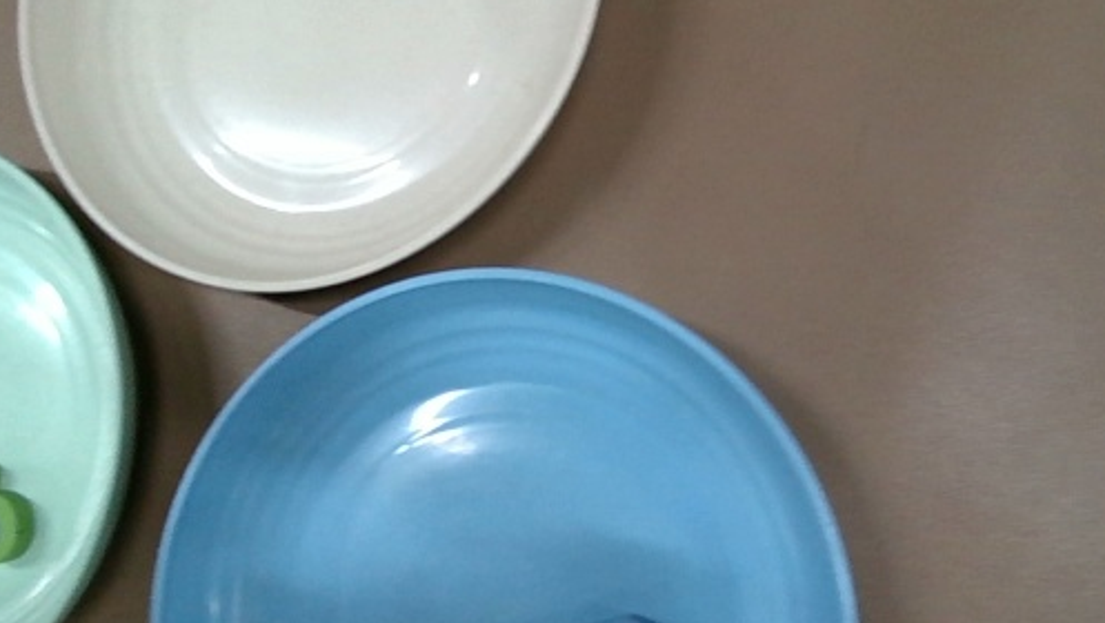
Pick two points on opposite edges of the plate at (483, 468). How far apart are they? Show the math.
True size ≈ 19.3 cm
Edge pixels: (156, 575), (848, 575)
Size in the image = 848 − 156 = 692 px
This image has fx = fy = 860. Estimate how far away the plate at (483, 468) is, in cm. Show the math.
Distance from the camera = focal length × true size ÷ size in the image = 860 × 19.3 ÷ 692 = 24.0 cm
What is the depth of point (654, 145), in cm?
25.9
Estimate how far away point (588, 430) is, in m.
0.249
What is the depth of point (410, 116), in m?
0.272
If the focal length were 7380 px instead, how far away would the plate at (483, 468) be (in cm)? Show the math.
Distance from the camera = focal length × true size ÷ size in the image = 7380 × 19.3 ÷ 692 = 205.8 cm
